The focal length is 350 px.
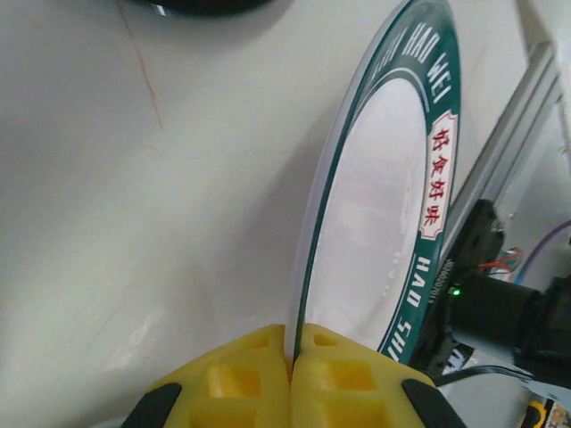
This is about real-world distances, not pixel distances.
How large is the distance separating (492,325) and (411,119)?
0.189 m

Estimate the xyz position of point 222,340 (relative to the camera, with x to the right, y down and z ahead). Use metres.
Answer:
(-0.033, 0.067, 0.184)

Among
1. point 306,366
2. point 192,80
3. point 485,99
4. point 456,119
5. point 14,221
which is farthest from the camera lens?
point 485,99

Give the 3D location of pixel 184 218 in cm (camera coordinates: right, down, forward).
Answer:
(-4.7, 0.3, 16.2)

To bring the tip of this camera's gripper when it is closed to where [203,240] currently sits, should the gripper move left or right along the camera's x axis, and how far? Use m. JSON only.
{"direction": "left", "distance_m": 0.041}

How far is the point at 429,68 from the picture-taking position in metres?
0.153

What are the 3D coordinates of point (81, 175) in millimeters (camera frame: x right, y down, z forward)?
(-79, -15, 134)

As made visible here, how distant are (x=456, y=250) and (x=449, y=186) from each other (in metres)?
0.133

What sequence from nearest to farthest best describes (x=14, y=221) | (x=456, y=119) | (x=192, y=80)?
(x=14, y=221), (x=192, y=80), (x=456, y=119)

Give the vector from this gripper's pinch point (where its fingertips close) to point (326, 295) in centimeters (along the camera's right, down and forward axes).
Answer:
(1.6, 0.1, 5.8)

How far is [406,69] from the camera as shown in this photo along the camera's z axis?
0.140 meters

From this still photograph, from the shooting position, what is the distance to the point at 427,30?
0.442 ft

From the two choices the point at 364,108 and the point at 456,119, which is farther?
the point at 456,119

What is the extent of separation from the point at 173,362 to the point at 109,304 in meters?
0.045

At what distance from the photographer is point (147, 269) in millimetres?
155

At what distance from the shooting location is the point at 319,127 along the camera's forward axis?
20.3 cm

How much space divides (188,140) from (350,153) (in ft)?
0.238

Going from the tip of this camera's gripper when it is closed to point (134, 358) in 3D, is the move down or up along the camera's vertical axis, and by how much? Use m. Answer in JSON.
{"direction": "down", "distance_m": 0.031}

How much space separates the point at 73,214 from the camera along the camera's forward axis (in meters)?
0.134

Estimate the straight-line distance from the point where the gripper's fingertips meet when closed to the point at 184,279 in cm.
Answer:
8.8

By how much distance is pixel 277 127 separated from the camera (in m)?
0.186

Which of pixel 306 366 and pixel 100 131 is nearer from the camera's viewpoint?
pixel 306 366

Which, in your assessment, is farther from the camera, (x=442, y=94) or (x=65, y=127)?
(x=442, y=94)

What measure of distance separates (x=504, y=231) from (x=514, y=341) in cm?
15.9

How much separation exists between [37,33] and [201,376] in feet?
0.421

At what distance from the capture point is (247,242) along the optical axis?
184mm

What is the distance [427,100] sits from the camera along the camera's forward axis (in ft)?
0.548
